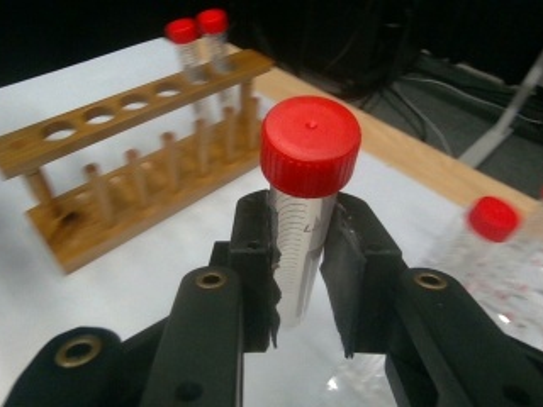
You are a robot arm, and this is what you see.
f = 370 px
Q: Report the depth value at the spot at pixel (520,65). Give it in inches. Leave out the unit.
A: 70.1
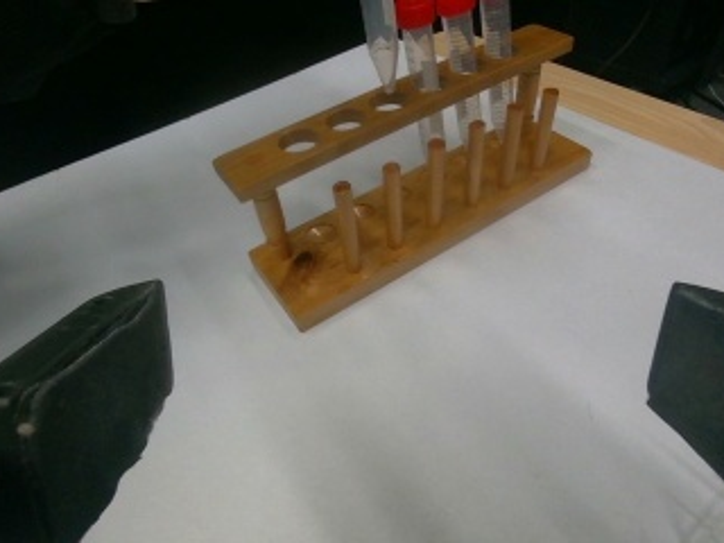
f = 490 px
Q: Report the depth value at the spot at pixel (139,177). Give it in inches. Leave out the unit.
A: 16.3
